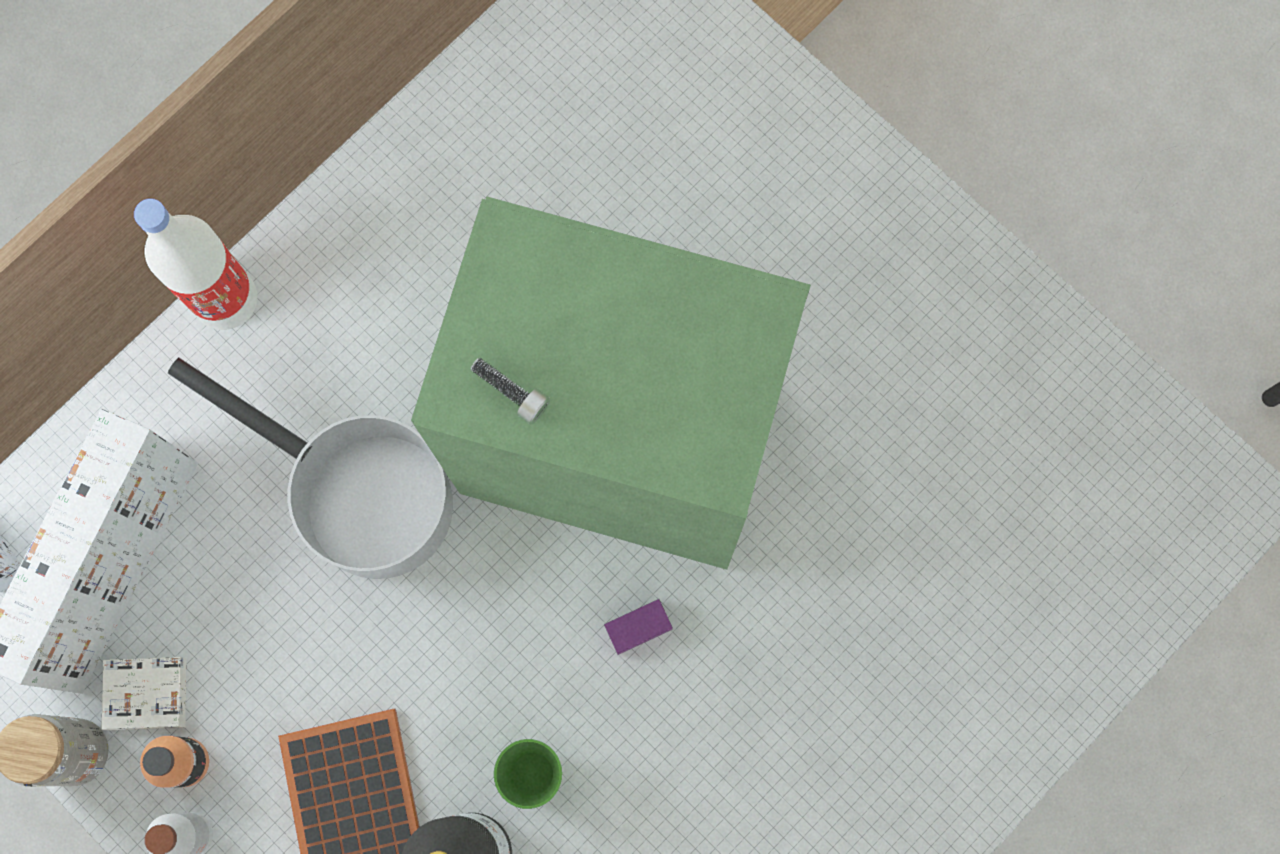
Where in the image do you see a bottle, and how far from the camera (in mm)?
(174, 762), 1761 mm

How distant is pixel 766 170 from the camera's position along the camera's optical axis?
6.528ft

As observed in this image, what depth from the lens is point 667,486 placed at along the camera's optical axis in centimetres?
152.5

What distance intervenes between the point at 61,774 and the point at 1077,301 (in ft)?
4.023

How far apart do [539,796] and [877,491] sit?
0.505 meters

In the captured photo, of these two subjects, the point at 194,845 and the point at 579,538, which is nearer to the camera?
the point at 194,845

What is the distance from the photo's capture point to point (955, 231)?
1.973 m

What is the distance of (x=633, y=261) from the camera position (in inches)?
61.75

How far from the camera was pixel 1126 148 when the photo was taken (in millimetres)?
2637

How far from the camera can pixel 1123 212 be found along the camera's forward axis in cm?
261.6

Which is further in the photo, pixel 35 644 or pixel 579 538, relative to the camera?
pixel 579 538

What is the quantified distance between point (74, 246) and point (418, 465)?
1.513ft

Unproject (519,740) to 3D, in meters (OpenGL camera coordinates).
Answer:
(-0.127, -0.330, -1.782)

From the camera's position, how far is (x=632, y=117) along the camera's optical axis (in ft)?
6.575

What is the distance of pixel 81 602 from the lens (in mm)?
1752

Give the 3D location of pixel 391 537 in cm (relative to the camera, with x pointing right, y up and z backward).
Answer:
(-27.9, -12.4, -190.0)

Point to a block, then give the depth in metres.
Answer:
(638, 626), 1.854 metres

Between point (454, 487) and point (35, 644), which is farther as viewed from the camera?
point (454, 487)

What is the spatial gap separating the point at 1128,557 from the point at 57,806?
1.545 m
